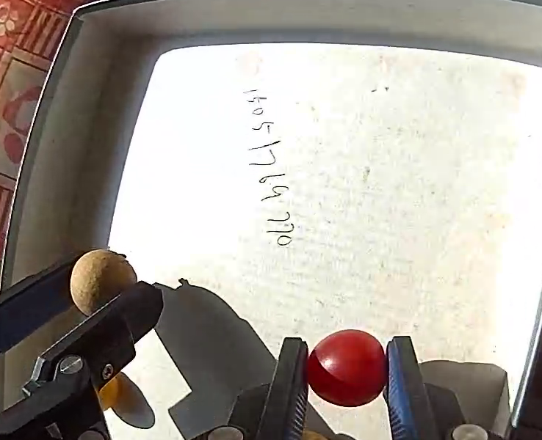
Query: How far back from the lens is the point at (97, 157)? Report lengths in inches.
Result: 8.2 in.
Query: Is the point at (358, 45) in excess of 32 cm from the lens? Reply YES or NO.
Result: NO.
